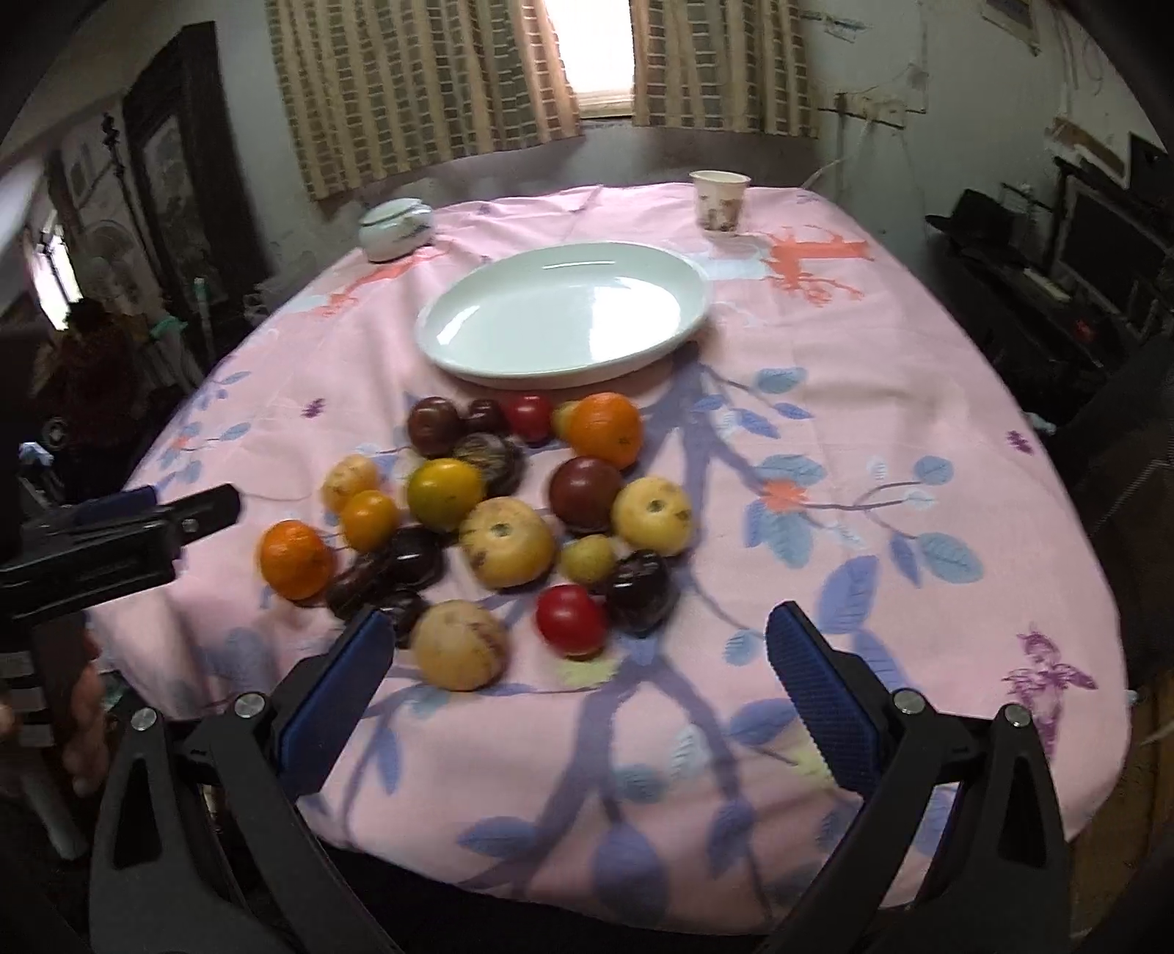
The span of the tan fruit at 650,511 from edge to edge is 38 mm.
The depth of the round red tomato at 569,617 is 180 mm.
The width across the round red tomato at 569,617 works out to 34 mm.
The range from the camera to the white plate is 387 mm.
